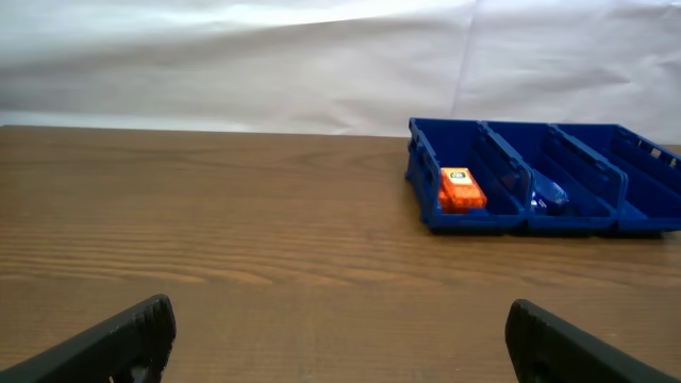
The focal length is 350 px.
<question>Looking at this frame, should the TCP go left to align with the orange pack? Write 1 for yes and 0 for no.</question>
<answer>0</answer>
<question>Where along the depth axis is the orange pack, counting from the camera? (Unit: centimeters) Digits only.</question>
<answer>37.7</answer>
